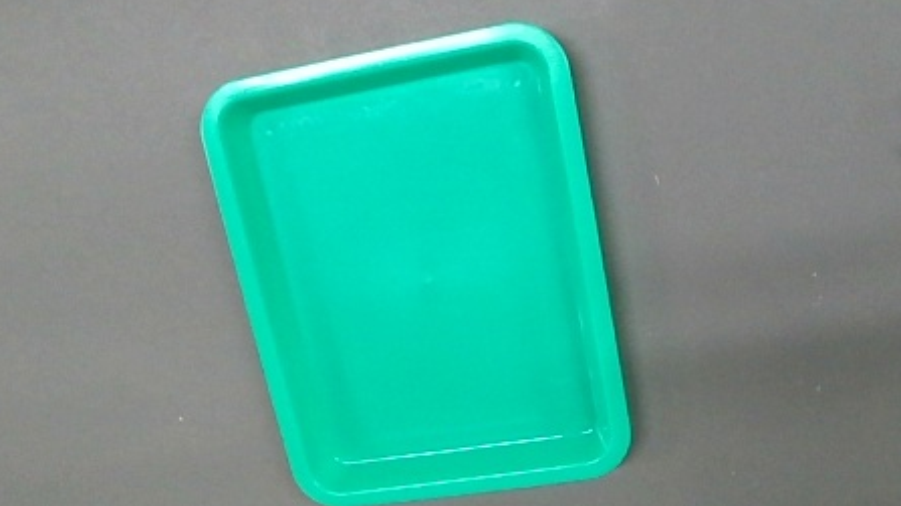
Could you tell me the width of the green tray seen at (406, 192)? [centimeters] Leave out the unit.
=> 26.2
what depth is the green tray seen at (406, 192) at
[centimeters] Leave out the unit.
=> 57.4
